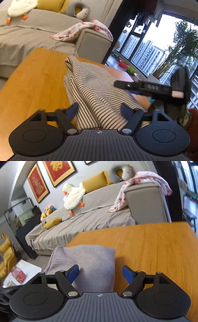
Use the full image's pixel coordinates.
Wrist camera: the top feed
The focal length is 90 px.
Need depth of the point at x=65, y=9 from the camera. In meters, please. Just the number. 0.868
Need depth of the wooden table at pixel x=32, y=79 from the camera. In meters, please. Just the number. 0.188
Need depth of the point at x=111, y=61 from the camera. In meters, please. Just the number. 2.700
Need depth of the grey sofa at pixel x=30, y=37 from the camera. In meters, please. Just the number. 0.546
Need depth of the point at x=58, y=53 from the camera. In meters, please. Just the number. 0.362
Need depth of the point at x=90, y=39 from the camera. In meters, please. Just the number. 0.620
